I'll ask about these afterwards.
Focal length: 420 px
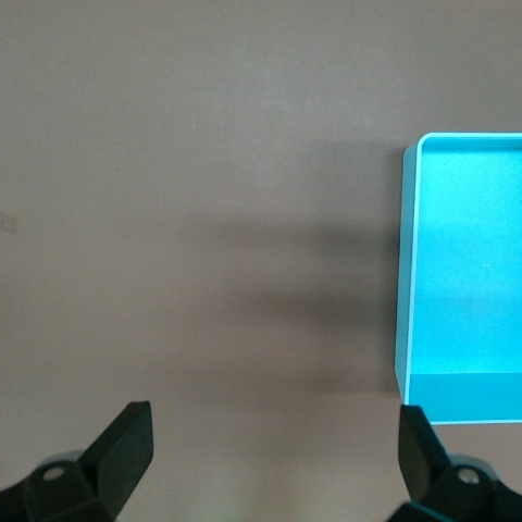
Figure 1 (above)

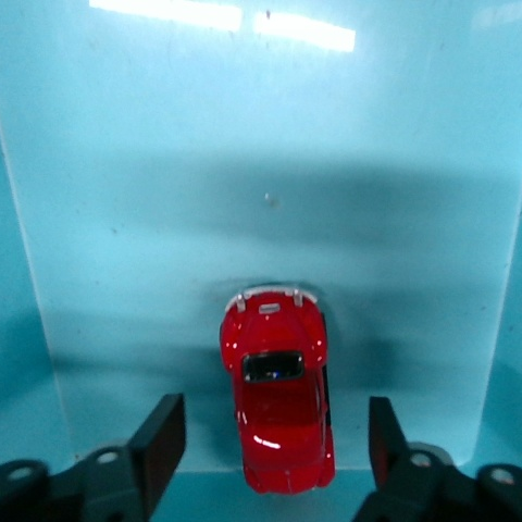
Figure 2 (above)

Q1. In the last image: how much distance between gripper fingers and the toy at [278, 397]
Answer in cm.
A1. about 1.4 cm

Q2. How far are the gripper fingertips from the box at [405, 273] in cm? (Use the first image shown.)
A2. about 34.8 cm

